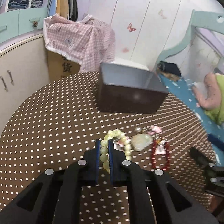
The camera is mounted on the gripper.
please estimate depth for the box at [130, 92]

18.7 centimetres

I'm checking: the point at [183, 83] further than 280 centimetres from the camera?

No

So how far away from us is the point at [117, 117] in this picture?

21.6 centimetres

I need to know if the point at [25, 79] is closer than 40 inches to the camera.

Yes

